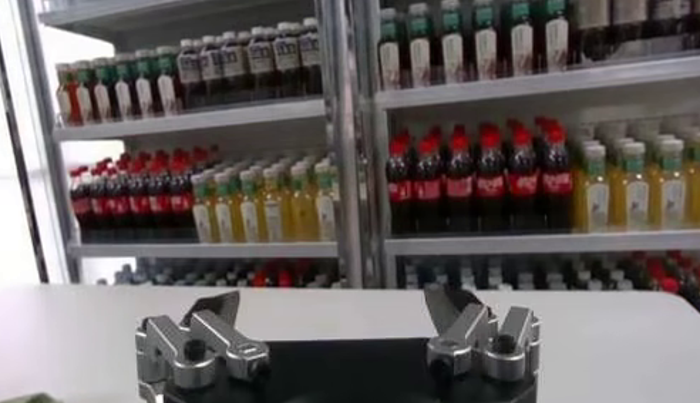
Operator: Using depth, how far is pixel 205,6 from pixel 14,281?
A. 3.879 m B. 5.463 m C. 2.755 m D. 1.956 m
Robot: D
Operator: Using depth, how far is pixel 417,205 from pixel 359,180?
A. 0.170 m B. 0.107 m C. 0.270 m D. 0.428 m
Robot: A
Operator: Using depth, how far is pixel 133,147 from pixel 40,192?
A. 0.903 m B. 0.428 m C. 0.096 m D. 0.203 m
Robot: A
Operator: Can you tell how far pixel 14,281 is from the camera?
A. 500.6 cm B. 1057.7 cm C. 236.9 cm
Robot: C
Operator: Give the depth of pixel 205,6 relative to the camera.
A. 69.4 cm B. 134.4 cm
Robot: B
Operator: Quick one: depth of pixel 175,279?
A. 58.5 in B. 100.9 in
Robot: A
